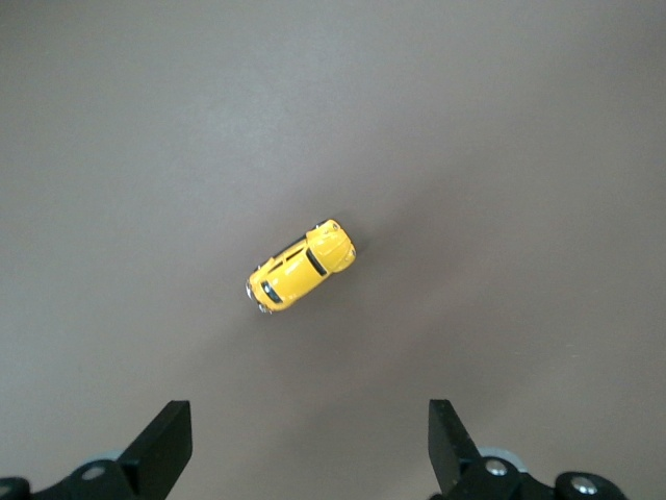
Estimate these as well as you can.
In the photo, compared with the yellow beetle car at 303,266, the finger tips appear lower.
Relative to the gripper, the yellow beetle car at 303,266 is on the left.
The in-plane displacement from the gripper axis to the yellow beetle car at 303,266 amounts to 2 cm left and 3 cm up.
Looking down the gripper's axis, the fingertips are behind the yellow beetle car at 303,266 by 21 cm.
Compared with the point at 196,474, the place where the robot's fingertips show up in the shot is higher.
